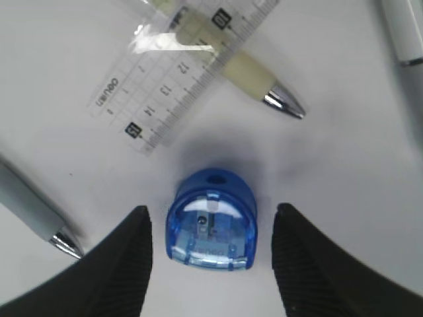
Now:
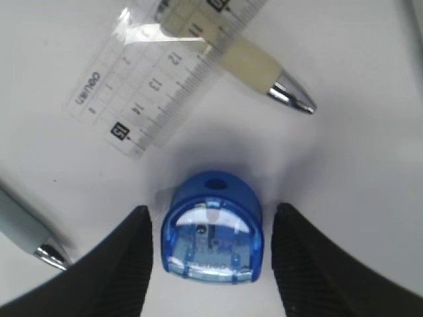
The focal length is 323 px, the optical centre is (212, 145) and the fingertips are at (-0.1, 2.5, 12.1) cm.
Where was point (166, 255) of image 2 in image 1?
[170, 243]
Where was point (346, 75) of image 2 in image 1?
[331, 85]
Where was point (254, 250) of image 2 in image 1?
[249, 239]
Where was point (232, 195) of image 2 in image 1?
[230, 189]
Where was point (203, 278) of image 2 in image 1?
[203, 264]
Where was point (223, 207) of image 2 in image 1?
[221, 199]
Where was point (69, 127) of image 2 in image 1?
[87, 126]
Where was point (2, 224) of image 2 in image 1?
[21, 212]
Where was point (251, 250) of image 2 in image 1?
[246, 240]
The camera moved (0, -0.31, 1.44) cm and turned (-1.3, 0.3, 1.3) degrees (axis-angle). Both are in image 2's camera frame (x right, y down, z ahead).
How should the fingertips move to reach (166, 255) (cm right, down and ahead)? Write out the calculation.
In image 1: (170, 243)
Lens distortion: small
Without the rotation = (170, 243) rotated by (1.3, -0.3, -1.3) degrees = (171, 236)
Disparity in y = 236 - 255 = -19 px
Pixels from centre = 236 - 145 = 91 px
Depth = (focal length * move down - pixels from centre * move ahead) / disparity = (323 * (-0.31) - 91 * 1.44) / (-19) = (-100.13 - 131.04) / (-19) = -231.17 / (-19) = 12.2 cm
Right of the camera = (x - centre x) * depth / focal length = (166 - 212) * 12.2 / 323 = -1.7 cm
Down from the camera = (y - centre y) * depth / focal length = (255 - 145) * 12.2 / 323 = 4.2 cm
From the fingertips = (right, down, depth) - fingertips = (-1.7, 4.2, 12.2) - (-0.1, 2.5, 12.1) = (-1.6, 1.7, 0.1) cm
Is that point where the fingertips would close? maybe
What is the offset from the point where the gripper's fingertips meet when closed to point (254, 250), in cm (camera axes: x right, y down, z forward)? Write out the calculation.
In image 1: (249, 239)
Lens distortion: small
Without the rotation = (249, 239) rotated by (1.3, -0.3, -1.3) degrees = (249, 230)
Disparity in y = 230 - 250 = -20 px
Pixels from centre = 230 - 145 = 85 px
Depth = (focal length * move down - pixels from centre * move ahead) / disparity = (323 * (-0.31) - 85 * 1.44) / (-20) = (-100.13 - 122.4) / (-20) = -222.53 / (-20) = 11.1 cm
Right of the camera = (x - centre x) * depth / focal length = (254 - 212) * 11.1 / 323 = 1.4 cm
Down from the camera = (y - centre y) * depth / focal length = (250 - 145) * 11.1 / 323 = 3.6 cm
From the fingertips = (right, down, depth) - fingertips = (1.4, 3.6, 11.1) - (-0.1, 2.5, 12.1) = (1.5, 1.1, -1.0) cm
Is that point where the fingertips would close? yes
